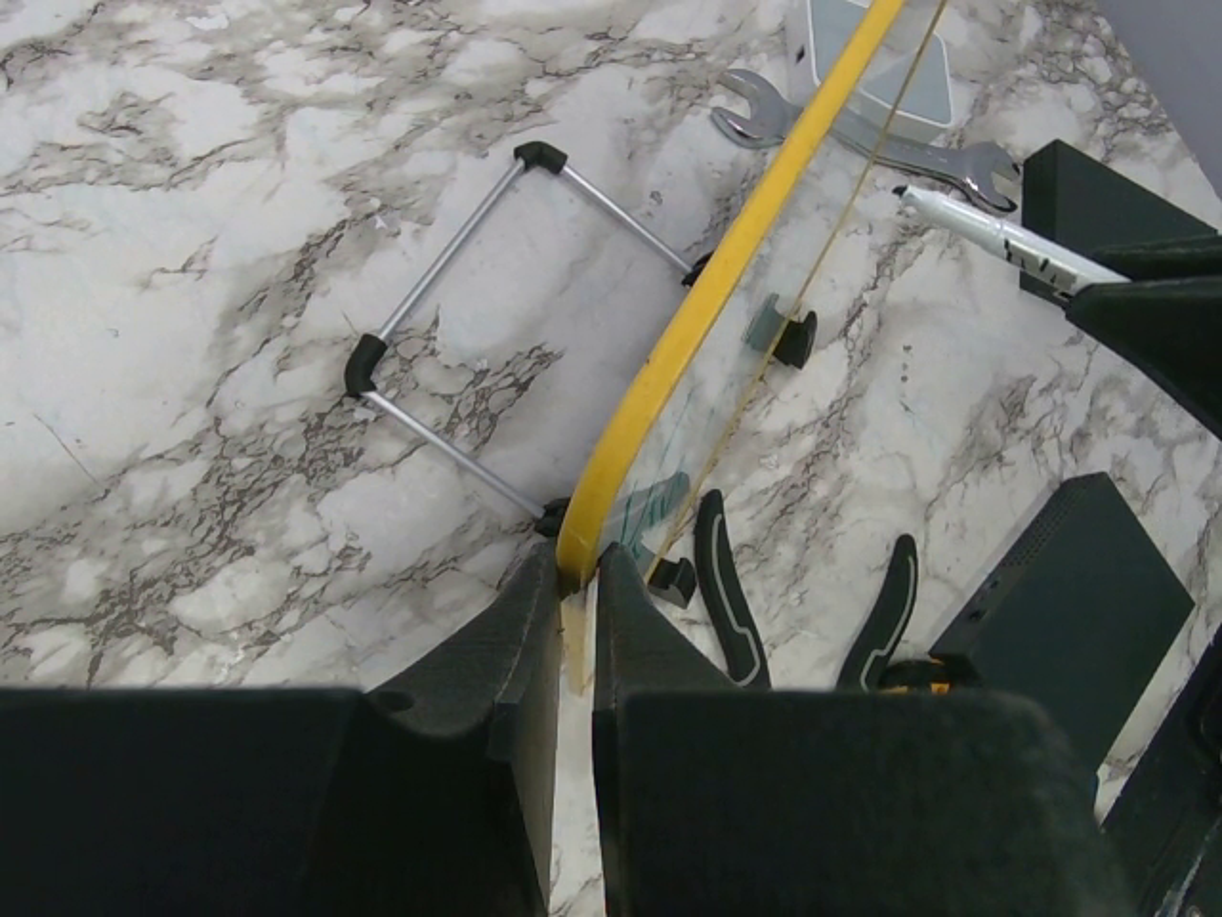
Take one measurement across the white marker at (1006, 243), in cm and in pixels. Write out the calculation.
Actual size ≈ 6.2 cm
Opposite edges: (898, 189), (1088, 284)
Size in pixels = sqrt((1088 - 898)^2 + (284 - 189)^2) = 212 px
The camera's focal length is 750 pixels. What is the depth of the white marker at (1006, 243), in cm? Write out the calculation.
Distance = focal length * actual size / size in pixels = 750 * 6.2 / 212 = 21.9 cm
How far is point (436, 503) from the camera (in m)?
0.305
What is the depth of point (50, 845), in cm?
3.0
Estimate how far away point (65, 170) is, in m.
0.277
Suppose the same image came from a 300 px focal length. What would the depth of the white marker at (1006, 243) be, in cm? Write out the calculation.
Distance = focal length * actual size / size in pixels = 300 * 6.2 / 212 = 8.8 cm
